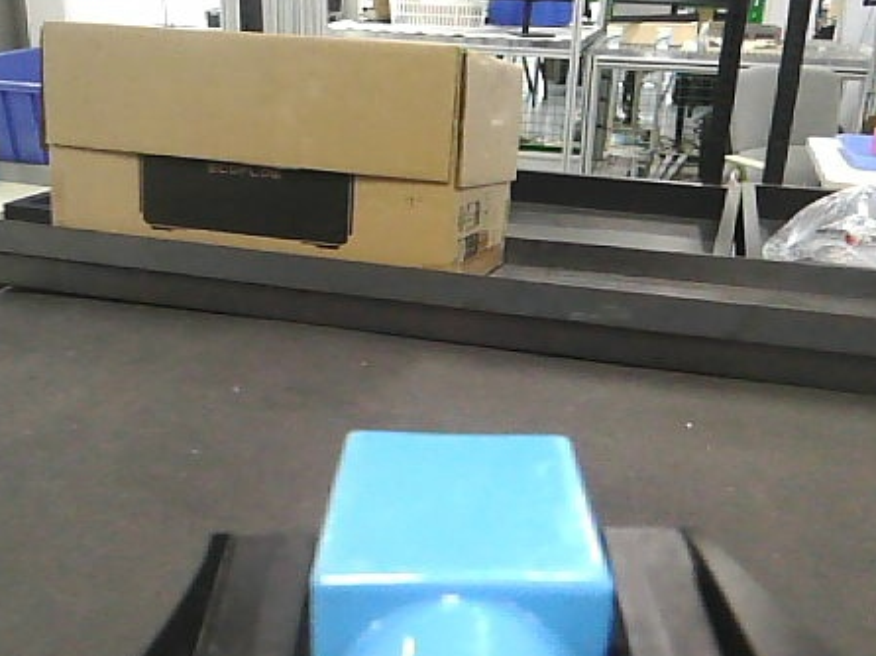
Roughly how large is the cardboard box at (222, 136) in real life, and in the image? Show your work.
Real size ≈ 50.7 cm
Endpoints: (48, 121), (515, 163)
Size in pixels = √((515 - 48)² + (163 - 121)²) = 469 px
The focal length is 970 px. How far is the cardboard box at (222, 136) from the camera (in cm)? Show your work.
Distance from the camera = focal length · real size / size in pixels = 970 · 50.7 / 469 = 104.9 cm
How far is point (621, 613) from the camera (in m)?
0.096
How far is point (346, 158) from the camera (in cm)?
96.9
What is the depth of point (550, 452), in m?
0.119
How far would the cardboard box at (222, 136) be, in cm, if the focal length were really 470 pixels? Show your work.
Distance from the camera = focal length · real size / size in pixels = 470 · 50.7 / 469 = 50.8 cm
